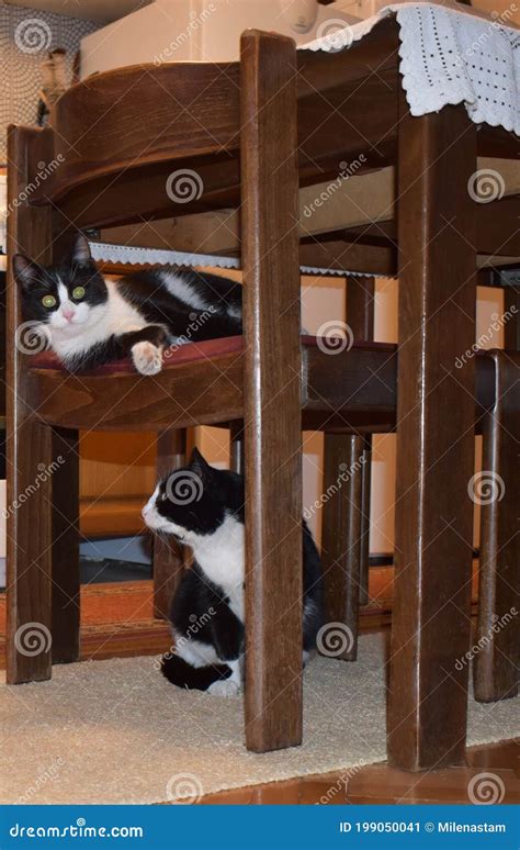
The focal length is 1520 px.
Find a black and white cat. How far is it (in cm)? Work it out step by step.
Position in the image: (217, 577)
Endpoints: (195, 449), (233, 693)
Apparent size = √((233 − 195)² + (693 − 449)²) = 247 px
True size ≈ 31.2 cm
Distance = focal length × true size ÷ apparent size = 1520 × 31.2 ÷ 247 = 192.0 cm
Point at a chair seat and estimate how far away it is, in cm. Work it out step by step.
Position in the image: (219, 388)
Endpoints: (32, 394), (493, 378)
Apparent size = √((493 − 32)² + (394 − 378)²) = 461 px
True size ≈ 50.9 cm
Distance = focal length × true size ÷ apparent size = 1520 × 50.9 ÷ 461 = 167.8 cm
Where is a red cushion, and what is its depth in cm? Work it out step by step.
Position in the image: (172, 355)
Endpoints: (31, 365), (383, 345)
Apparent size = √((383 − 31)² + (365 − 345)²) = 353 px
True size ≈ 38.9 cm
Distance = focal length × true size ÷ apparent size = 1520 × 38.9 ÷ 353 = 167.5 cm
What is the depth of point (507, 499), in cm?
188.1
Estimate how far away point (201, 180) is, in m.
1.914
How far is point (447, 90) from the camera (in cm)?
152.4
